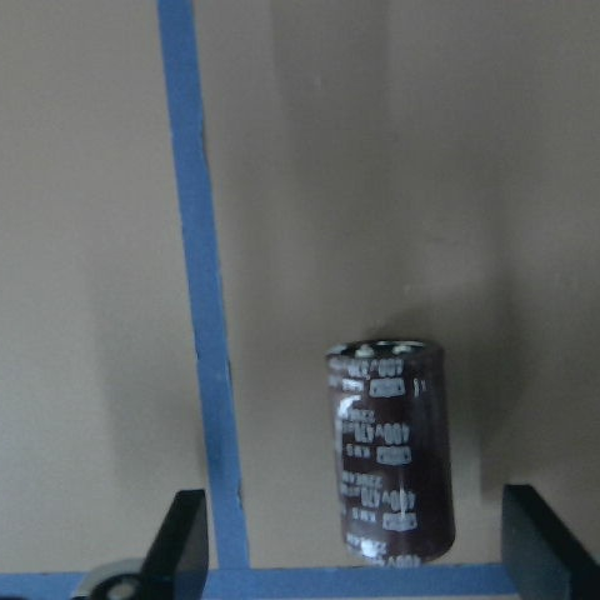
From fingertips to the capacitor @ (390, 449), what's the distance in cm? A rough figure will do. approximately 3 cm
